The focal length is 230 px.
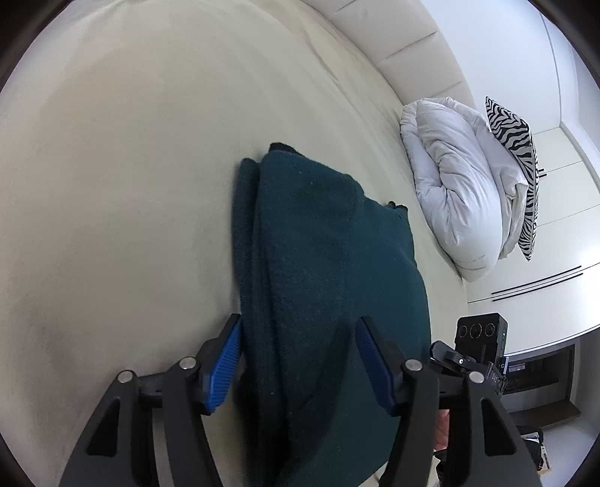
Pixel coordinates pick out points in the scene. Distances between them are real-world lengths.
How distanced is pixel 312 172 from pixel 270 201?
4.0 centimetres

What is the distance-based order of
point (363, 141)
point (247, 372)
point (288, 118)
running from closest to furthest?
point (247, 372) → point (288, 118) → point (363, 141)

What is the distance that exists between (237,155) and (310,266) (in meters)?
0.09

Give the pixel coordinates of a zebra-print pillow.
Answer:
(521, 157)

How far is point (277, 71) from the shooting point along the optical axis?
8.09 inches

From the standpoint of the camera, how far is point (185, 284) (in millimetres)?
97

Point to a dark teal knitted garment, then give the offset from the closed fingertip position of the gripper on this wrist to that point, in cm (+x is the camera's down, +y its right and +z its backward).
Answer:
(323, 270), offset (-2.9, 1.3, 0.4)

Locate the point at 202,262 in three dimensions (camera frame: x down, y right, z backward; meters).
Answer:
(0.001, -0.047, -0.105)

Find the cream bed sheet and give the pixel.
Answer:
(124,180)

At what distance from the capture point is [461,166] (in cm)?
46.9

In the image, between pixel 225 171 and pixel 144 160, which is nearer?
pixel 144 160

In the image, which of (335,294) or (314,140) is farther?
(314,140)

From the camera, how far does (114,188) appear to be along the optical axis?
77mm

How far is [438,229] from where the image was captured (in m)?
0.54

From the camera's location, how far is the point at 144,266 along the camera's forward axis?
0.274ft

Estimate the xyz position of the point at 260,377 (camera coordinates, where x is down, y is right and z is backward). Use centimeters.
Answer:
(5.5, -1.8, -9.7)

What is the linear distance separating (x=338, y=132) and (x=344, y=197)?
0.561 ft

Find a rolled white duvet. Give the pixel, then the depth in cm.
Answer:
(458, 180), 47.6 cm

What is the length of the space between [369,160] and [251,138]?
0.786ft

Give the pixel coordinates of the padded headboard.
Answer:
(405, 53)

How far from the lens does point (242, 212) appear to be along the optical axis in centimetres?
12.6

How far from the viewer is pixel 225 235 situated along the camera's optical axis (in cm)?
11.9
